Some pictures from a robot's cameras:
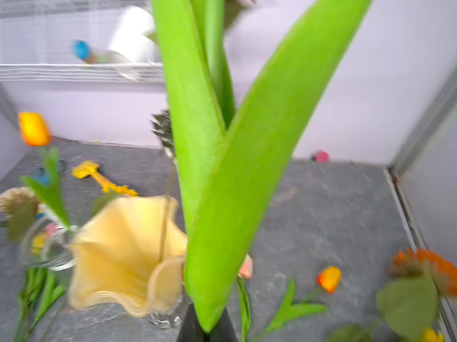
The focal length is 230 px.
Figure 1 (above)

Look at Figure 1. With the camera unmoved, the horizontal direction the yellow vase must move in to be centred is right.
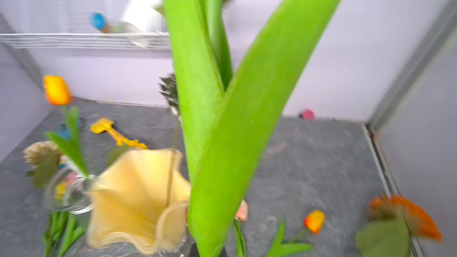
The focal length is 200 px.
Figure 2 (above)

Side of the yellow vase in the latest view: left.
